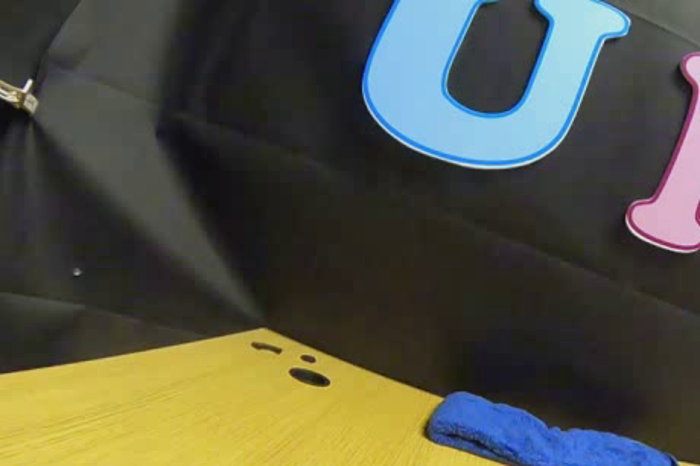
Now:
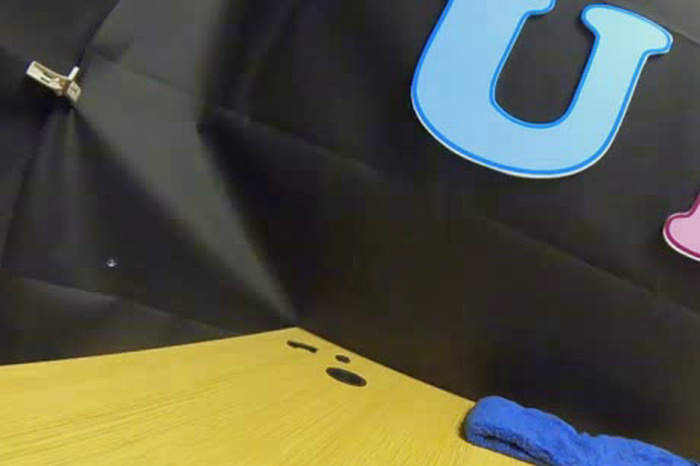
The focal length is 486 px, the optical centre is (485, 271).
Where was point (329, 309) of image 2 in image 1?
[292, 310]
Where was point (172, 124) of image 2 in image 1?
[130, 130]
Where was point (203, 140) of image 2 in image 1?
[161, 145]
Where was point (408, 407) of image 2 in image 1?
[372, 406]
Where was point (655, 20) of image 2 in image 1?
[612, 3]
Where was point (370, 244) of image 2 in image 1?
[328, 242]
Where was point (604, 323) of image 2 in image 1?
[569, 315]
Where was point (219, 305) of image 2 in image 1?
[184, 309]
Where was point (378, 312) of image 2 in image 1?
[341, 311]
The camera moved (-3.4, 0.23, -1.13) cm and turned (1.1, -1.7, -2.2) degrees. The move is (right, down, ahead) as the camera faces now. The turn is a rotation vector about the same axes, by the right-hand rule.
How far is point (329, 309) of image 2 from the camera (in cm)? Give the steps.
Same point in image 1: (292, 310)
Lens distortion: too large to triangulate
Depth ~ 70.9 cm
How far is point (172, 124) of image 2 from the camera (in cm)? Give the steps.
Same point in image 1: (130, 130)
Lens distortion: too large to triangulate
Depth ~ 56.7 cm
